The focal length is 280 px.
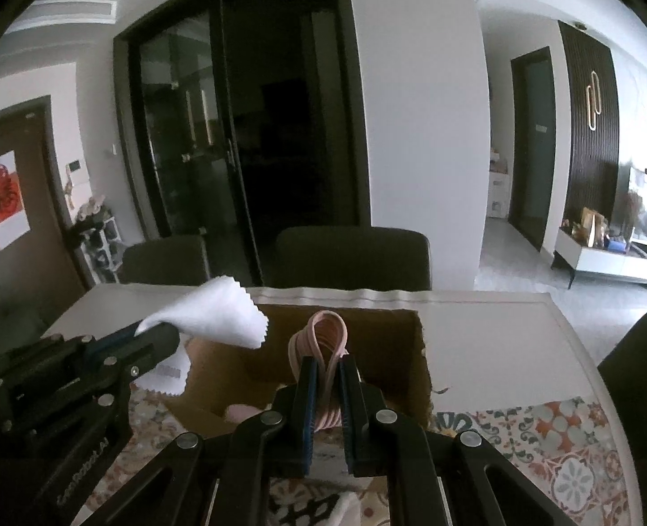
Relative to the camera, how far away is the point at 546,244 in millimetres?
2029

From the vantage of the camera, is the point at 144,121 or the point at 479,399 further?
the point at 144,121

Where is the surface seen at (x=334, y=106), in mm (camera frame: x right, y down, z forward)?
(56, -819, 1273)

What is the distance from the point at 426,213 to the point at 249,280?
1.22 m

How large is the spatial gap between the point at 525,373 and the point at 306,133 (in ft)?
4.70

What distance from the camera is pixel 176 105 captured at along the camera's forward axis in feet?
4.44

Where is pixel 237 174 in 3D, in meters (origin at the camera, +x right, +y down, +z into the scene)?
(-0.498, -0.521, 1.500)

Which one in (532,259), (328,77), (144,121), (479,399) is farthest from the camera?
(532,259)

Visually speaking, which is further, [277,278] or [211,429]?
[277,278]

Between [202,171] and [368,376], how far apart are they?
1634 mm

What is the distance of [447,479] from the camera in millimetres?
55

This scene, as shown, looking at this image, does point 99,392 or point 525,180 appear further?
point 525,180

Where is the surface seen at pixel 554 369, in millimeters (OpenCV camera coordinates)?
(389, 165, 314)

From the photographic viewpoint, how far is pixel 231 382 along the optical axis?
0.33 m

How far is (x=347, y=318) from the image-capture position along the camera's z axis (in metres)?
0.29

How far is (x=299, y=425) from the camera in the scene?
0.07m

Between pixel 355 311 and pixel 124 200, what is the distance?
2059mm

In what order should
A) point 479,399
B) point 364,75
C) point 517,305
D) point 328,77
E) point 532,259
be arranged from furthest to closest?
point 532,259
point 328,77
point 364,75
point 517,305
point 479,399

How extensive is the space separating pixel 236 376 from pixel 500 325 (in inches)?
18.35

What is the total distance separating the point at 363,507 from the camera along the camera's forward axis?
208 millimetres

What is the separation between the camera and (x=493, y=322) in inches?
17.50

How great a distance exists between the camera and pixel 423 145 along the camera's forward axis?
44.90 inches

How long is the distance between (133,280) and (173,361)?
2.725ft
